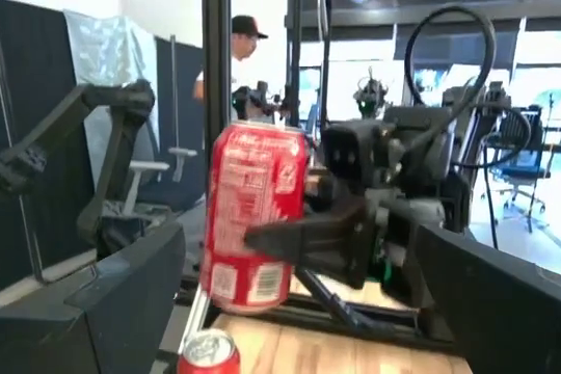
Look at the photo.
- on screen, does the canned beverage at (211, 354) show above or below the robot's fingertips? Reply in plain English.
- In the picture, the canned beverage at (211, 354) is below the robot's fingertips.
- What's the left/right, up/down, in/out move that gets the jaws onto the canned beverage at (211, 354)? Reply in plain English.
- That's 78 millimetres to the left, 228 millimetres down and 162 millimetres forward.
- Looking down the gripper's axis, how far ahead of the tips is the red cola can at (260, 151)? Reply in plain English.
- About 95 millimetres, forward only.
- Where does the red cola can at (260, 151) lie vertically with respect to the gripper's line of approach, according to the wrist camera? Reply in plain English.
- 4 millimetres up in the wrist view.
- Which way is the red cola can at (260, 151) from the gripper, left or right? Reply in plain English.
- Left for the red cola can at (260, 151).
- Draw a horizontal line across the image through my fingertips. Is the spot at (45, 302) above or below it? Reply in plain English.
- The spot at (45, 302) appears below the fingertips in the image.
